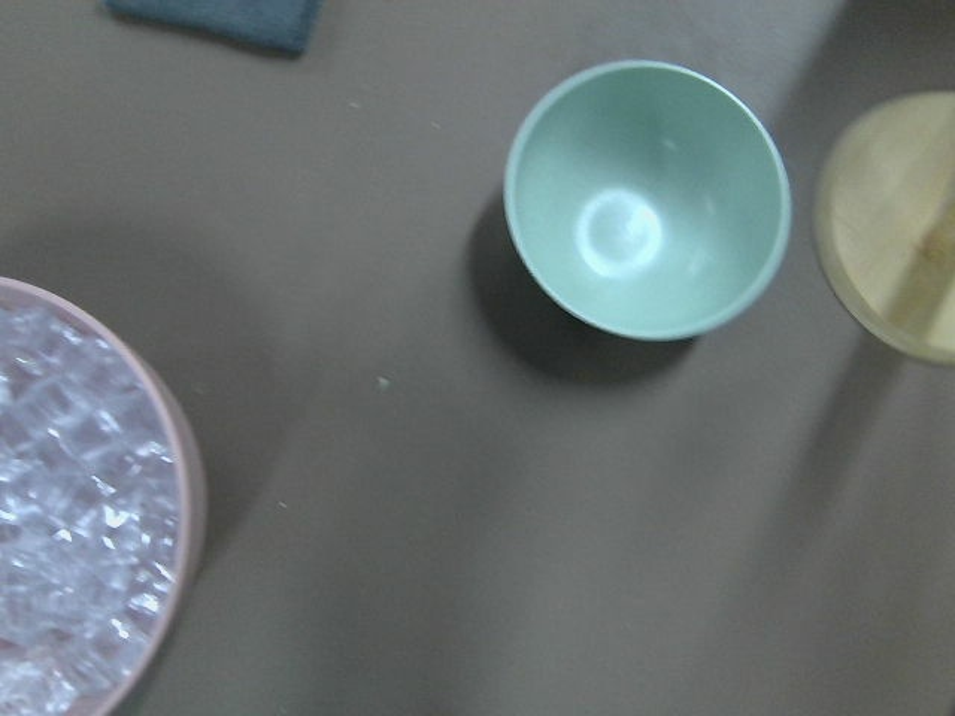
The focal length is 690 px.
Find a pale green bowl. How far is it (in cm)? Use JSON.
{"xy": [648, 187], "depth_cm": 37.3}
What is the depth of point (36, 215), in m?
0.380
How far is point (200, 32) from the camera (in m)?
0.393
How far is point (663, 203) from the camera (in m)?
0.373
